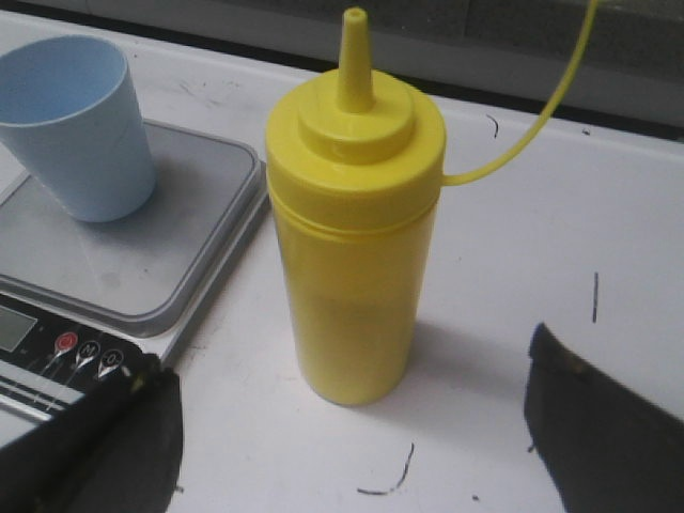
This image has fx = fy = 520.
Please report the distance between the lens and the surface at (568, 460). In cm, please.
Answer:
Approx. 9.7 centimeters.
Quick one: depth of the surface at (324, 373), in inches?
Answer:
Approx. 10.3 inches.
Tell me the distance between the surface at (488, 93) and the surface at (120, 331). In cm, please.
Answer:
Approx. 33.7 centimeters.
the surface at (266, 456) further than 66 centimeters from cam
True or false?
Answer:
False.
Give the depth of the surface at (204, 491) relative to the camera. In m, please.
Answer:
Approx. 0.259 meters.
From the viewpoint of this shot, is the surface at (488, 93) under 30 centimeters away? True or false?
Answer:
False.
